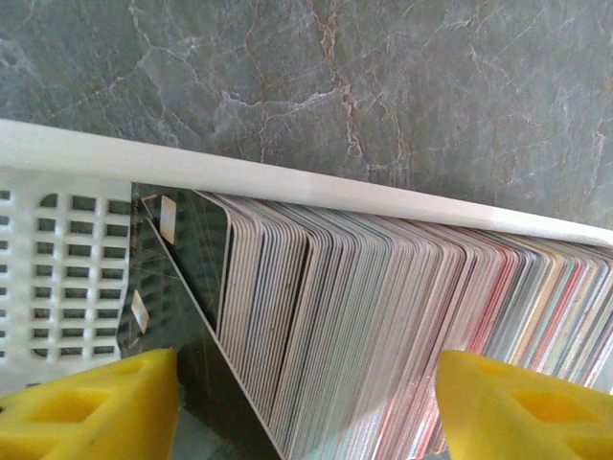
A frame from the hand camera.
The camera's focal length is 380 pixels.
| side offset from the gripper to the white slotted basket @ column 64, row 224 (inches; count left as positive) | 2.8 |
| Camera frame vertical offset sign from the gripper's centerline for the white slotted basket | up |
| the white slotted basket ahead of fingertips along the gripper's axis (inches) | 1.1 |
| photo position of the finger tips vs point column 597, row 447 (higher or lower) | higher |
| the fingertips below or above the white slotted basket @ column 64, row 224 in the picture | below |
